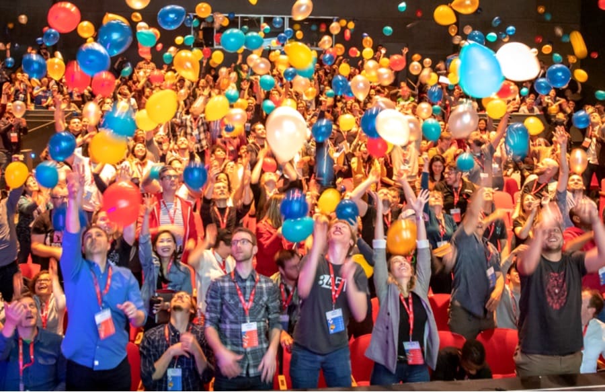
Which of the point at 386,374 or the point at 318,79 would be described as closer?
the point at 386,374

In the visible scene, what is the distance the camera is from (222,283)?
302cm

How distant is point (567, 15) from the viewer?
14375 millimetres

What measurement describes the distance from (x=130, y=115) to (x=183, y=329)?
5.32ft

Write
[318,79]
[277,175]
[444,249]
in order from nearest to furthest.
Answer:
[444,249] → [277,175] → [318,79]

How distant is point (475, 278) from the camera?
3.79 metres

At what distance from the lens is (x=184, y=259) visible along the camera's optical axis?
14.1ft

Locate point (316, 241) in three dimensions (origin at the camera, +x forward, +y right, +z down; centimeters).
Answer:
(304, 7, 21)

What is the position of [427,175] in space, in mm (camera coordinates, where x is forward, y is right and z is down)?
(5660, 1064, -177)

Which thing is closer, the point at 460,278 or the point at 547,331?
the point at 547,331

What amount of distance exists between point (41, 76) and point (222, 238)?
3.04 metres

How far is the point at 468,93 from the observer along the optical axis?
397cm

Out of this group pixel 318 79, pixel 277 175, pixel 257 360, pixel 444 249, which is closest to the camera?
pixel 257 360

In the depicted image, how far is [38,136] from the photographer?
982 cm

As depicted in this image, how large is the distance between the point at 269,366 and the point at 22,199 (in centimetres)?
276

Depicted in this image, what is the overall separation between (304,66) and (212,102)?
0.81 meters

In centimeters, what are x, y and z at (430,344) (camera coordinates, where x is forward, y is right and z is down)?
(321, 62, 71)

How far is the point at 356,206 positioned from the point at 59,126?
109 inches

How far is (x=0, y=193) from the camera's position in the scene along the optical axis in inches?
200

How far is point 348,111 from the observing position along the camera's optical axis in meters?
8.75

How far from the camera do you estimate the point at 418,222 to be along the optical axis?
140 inches

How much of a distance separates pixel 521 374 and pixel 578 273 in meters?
0.56

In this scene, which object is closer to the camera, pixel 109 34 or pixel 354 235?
pixel 354 235
